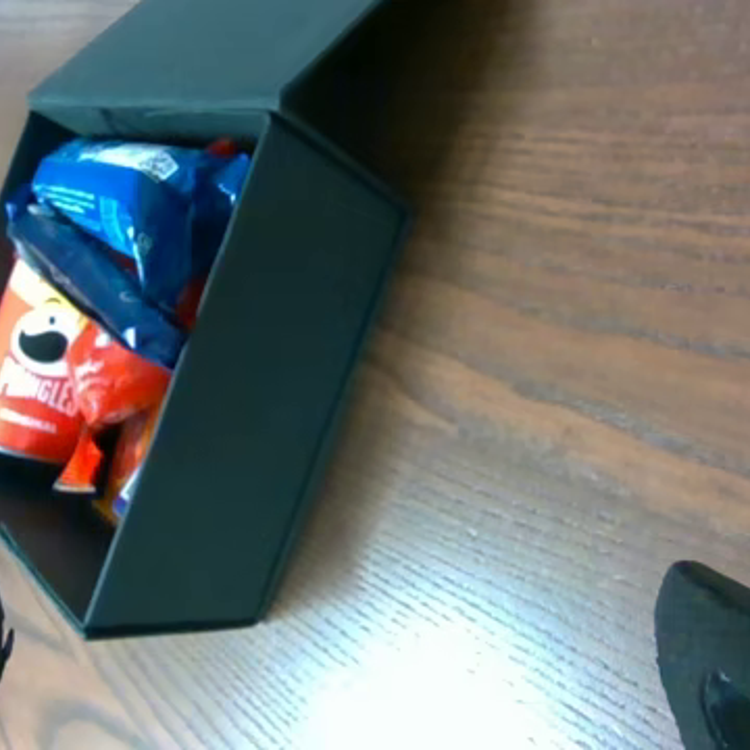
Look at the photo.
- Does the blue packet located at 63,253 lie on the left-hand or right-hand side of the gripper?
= left
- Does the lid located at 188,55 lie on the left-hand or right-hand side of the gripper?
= left
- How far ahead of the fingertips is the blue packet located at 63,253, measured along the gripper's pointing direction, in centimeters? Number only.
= 18.5
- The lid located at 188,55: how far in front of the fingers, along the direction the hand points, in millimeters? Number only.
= 231
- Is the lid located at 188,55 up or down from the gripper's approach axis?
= up
